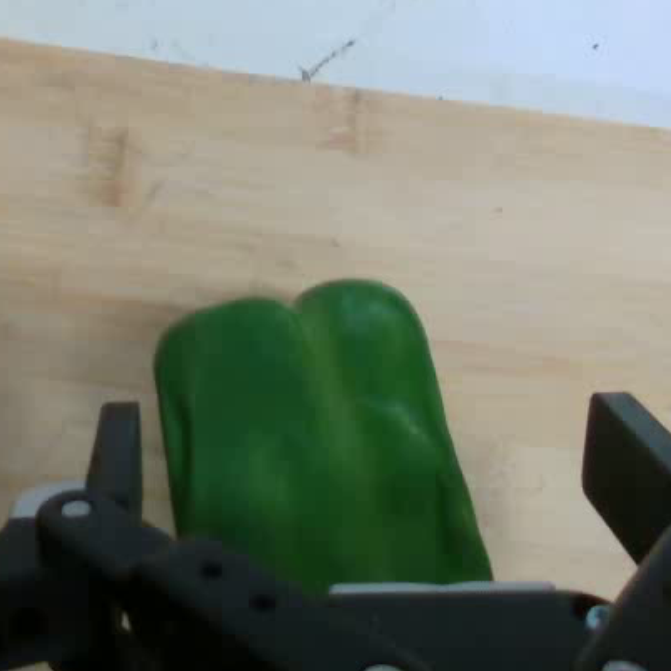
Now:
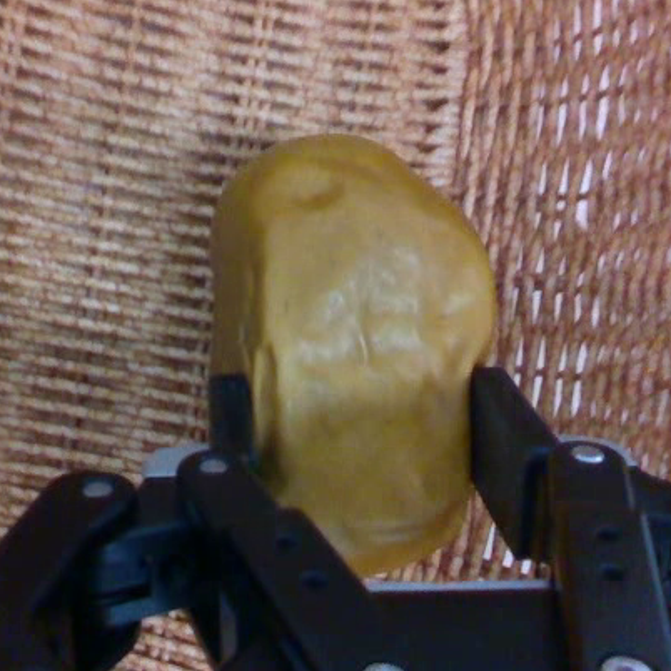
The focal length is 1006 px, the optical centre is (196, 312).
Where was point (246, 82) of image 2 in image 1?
out of view
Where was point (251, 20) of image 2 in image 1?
out of view
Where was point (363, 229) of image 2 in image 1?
out of view
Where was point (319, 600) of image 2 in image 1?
on the gripper
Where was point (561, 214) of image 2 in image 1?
out of view
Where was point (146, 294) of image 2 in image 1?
out of view
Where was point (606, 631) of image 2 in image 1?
on the gripper
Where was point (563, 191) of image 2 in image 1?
out of view
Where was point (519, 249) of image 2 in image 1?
out of view
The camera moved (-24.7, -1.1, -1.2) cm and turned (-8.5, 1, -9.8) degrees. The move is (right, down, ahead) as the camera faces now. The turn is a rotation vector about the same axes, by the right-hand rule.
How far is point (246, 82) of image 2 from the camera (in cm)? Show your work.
Same point in image 1: out of view, so can't triangulate
Depth ≈ 24.8 cm
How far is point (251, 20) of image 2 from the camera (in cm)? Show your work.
Same point in image 1: out of view, so can't triangulate
Depth ≈ 24.9 cm
